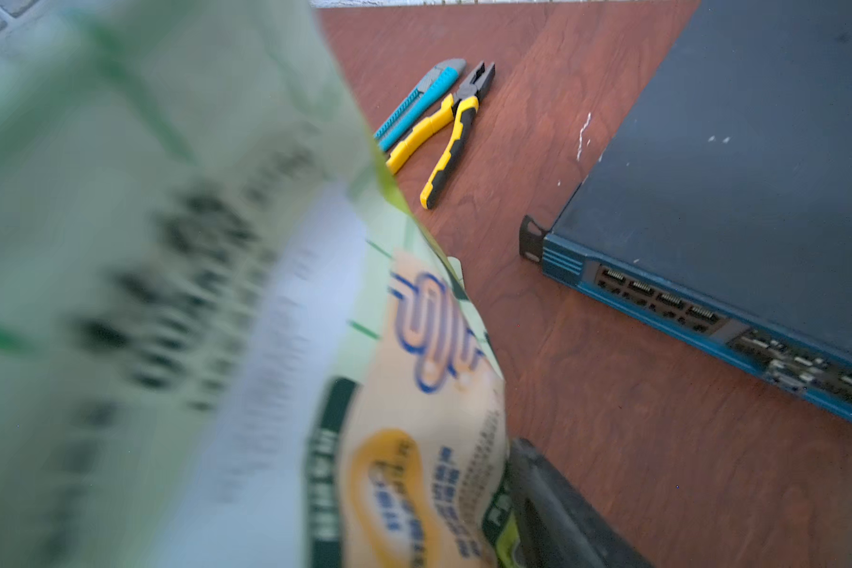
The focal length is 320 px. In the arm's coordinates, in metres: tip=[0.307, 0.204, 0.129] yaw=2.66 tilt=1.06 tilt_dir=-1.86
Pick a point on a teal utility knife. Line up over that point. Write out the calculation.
Teal utility knife: at (437, 81)
Spot straight below the gripper: (465, 478)
Offset right in the picture ≈ 0.011 m (measured parallel to the ground, though from here the point appears left of the landing spot)
Offset up in the picture ≈ 0.363 m
Picture right, in the arm's axes = (cos(yaw), sin(yaw)) = (cos(2.66), sin(2.66)) = (-0.886, 0.463)
Picture up, in the arm's axes = (-sin(yaw), cos(yaw)) = (-0.463, -0.886)
Move = offset right × picture right + offset up × picture up = 0.011 × (-0.886, 0.463) + 0.363 × (-0.463, -0.886) = (-0.178, -0.317) m
New position = tip + move = (0.307, 0.204) + (-0.178, -0.317) = (0.129, -0.113) m
Length of the move = √((-0.178)² + (-0.317)²) = 0.364 m
Lined up before moving (within 0.02 m)? 0.364 ≥ 0.02, so no
